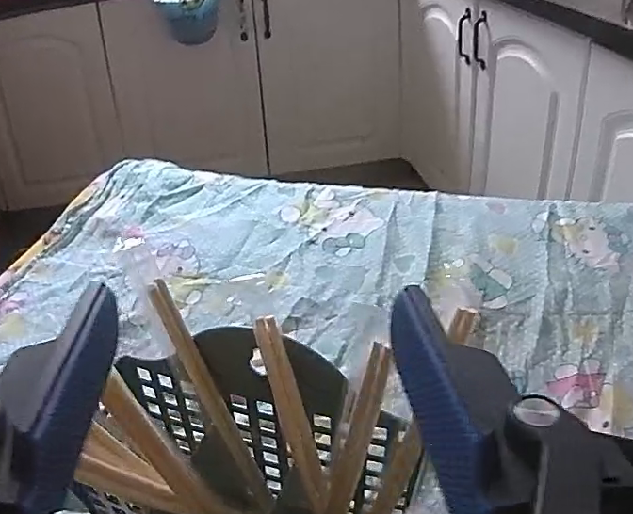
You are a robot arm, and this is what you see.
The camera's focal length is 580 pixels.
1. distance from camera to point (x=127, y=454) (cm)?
About 23.4 centimeters from the camera.
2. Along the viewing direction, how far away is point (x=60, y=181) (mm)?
1588 millimeters.
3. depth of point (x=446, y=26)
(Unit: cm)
127.7 centimeters, roughly.
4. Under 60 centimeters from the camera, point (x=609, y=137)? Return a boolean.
false
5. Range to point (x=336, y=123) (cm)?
Its depth is about 168.1 centimeters.
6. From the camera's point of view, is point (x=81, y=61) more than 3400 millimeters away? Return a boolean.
false
